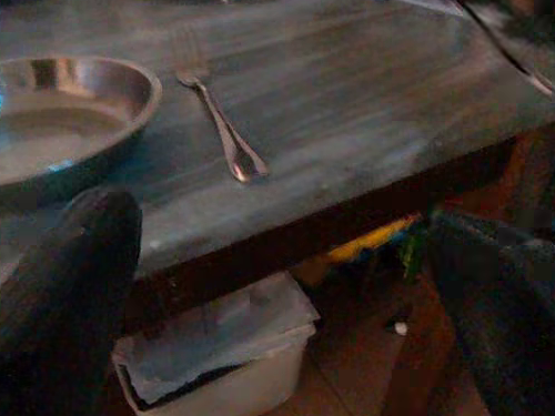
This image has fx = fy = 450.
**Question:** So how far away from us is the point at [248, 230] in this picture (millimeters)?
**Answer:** about 215 millimeters

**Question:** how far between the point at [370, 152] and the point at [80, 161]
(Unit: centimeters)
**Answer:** about 15.4 centimeters

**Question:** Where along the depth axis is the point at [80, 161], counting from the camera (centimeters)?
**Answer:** about 19.0 centimeters

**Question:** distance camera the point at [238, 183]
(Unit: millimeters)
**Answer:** about 231 millimeters

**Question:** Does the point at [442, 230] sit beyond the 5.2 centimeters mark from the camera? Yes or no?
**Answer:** yes

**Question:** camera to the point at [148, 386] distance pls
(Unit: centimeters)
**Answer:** about 63.7 centimeters

